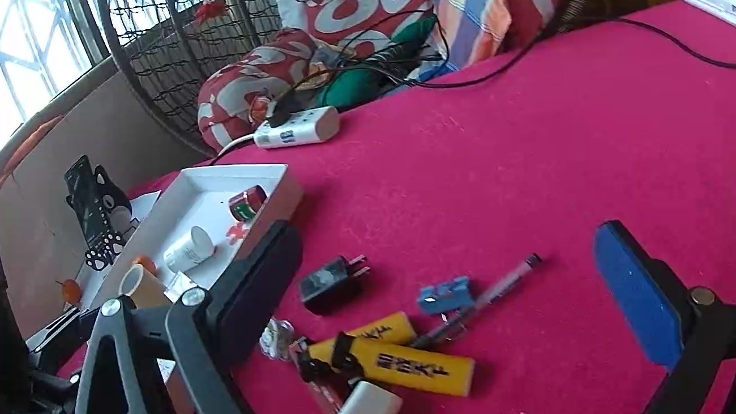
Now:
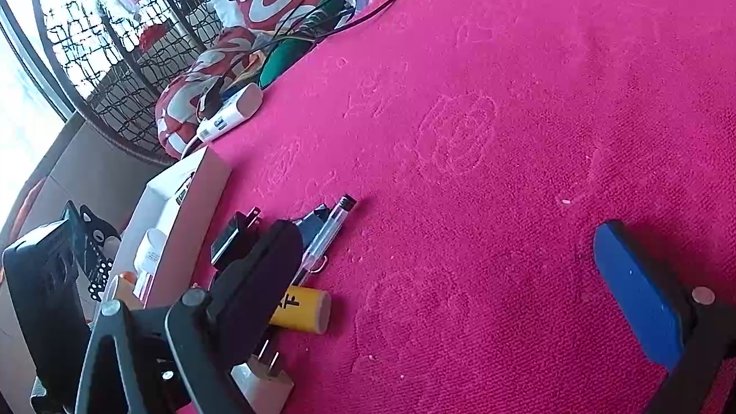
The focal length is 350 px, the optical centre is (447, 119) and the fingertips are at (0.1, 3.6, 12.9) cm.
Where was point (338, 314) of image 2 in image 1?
[483, 379]
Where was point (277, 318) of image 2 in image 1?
[425, 384]
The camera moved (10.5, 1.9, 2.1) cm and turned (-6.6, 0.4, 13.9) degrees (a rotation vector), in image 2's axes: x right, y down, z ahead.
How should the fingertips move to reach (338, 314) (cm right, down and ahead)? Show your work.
In image 1: (483, 379)
Lens distortion: too large to triangulate
Depth by eye ≈ 15.0 cm
Right of the camera ≈ -5.4 cm
Down from the camera ≈ 9.7 cm
From the fingertips = (right, down, depth) - fingertips = (-5.4, 9.7, 15.0) - (0.1, 3.6, 12.9) = (-5.5, 6.1, 2.1) cm
If I closed now, would that point be between the fingertips? no
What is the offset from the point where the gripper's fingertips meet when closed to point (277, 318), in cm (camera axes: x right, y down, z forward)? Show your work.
In image 1: (425, 384)
Lens distortion: too large to triangulate
Depth by eye ≈ 14.4 cm
Right of the camera ≈ -8.8 cm
Down from the camera ≈ 10.3 cm
From the fingertips = (right, down, depth) - fingertips = (-8.8, 10.3, 14.4) - (0.1, 3.6, 12.9) = (-8.9, 6.7, 1.5) cm
If I closed now, would that point be between the fingertips? no
